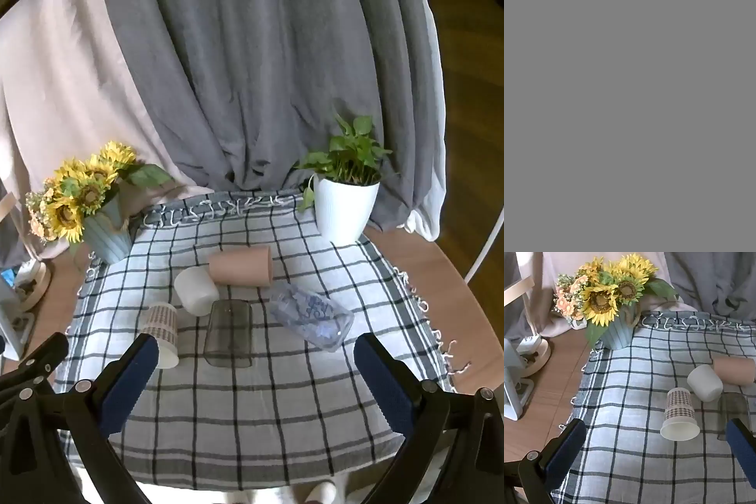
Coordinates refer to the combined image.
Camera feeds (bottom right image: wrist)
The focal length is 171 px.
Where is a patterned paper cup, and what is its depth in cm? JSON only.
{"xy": [679, 414], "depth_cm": 29.1}
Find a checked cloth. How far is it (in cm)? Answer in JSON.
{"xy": [630, 488], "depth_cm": 25.6}
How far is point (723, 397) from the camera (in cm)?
38.6
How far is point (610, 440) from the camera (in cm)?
32.2
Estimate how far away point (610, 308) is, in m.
0.33
